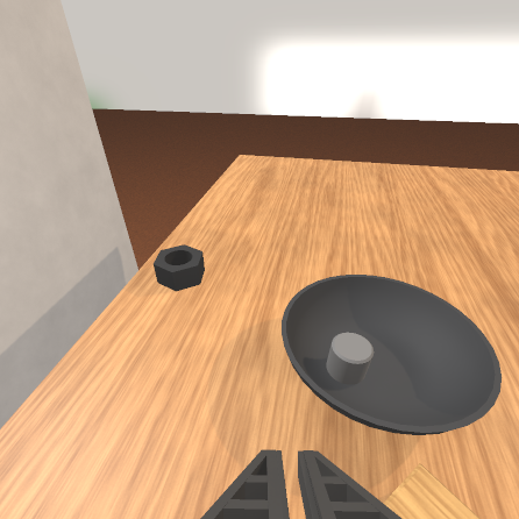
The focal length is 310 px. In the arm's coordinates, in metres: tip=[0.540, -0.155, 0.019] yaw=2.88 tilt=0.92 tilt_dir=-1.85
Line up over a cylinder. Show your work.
Cylinder: pixel (349, 357)
Going straight down, the gripper lands at: (278, 517)
Error right in the image ~ 0.042 m
Error up in the image ~ 0.069 m
Image right, in the arm's axes = (cos(yaw), sin(yaw)) = (cos(2.88), sin(2.88)) = (-0.966, 0.259)
Image up, in the arm's axes = (-sin(yaw), cos(yaw)) = (-0.259, -0.966)
Move = error right * image right + error up * image up = 0.042 * (-0.966, 0.259) + 0.069 * (-0.259, -0.966) = (-0.058, -0.056) m
Goal = tip + move = (0.540, -0.155) + (-0.058, -0.056) = (0.482, -0.211) m
Distance to move = sqrt((-0.058)**2 + (-0.056)**2) = 0.081 m
Lined up before moving (within 0.02 m)? 0.081 >= 0.02, so no
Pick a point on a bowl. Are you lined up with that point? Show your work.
Bowl: pixel (409, 358)
Going straight down, the gripper lands at: (278, 517)
Error right in the image ~ 0.089 m
Error up in the image ~ 0.088 m
Image right, in the arm's axes = (cos(yaw), sin(yaw)) = (cos(2.88), sin(2.88)) = (-0.966, 0.259)
Image up, in the arm's axes = (-sin(yaw), cos(yaw)) = (-0.259, -0.966)
Move = error right * image right + error up * image up = 0.089 * (-0.966, 0.259) + 0.088 * (-0.259, -0.966) = (-0.109, -0.062) m
Goal = tip + move = (0.540, -0.155) + (-0.109, -0.062) = (0.431, -0.217) m
Distance to move = sqrt((-0.109)**2 + (-0.062)**2) = 0.125 m
Lined up (within 0.02 m)? 0.125 >= 0.02, so no
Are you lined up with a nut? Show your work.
Nut: pixel (179, 274)
Going straight down, the gripper lands at: (278, 517)
Error right in the image ~ -0.075 m
Error up in the image ~ 0.162 m
Image right, in the arm's axes = (cos(yaw), sin(yaw)) = (cos(2.88), sin(2.88)) = (-0.966, 0.259)
Image up, in the arm's axes = (-sin(yaw), cos(yaw)) = (-0.259, -0.966)
Move = error right * image right + error up * image up = -0.075 * (-0.966, 0.259) + 0.162 * (-0.259, -0.966) = (0.030, -0.176) m
Goal = tip + move = (0.540, -0.155) + (0.030, -0.176) = (0.570, -0.331) m
Distance to move = sqrt(0.030**2 + (-0.176)**2) = 0.179 m
Lined up (within 0.02 m)? 0.179 >= 0.02, so no
